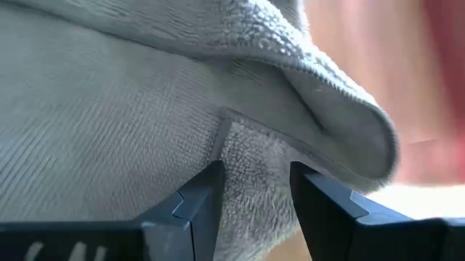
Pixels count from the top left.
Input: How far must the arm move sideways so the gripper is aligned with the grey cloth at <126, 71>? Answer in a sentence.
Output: The side offset from the fingertips to the grey cloth at <126, 71> works out to 6.0 centimeters left.
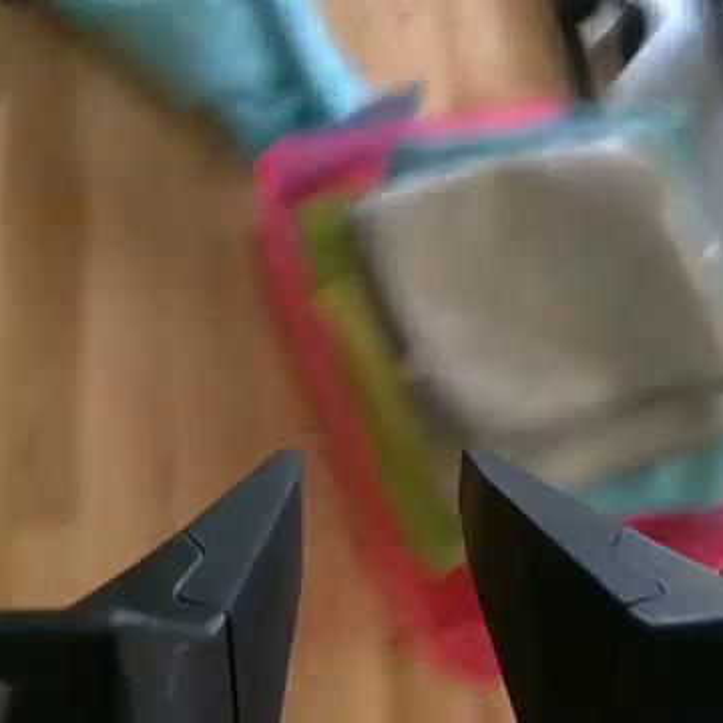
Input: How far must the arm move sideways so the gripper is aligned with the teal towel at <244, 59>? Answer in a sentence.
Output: The side offset from the fingertips to the teal towel at <244, 59> works out to 5.6 centimeters left.
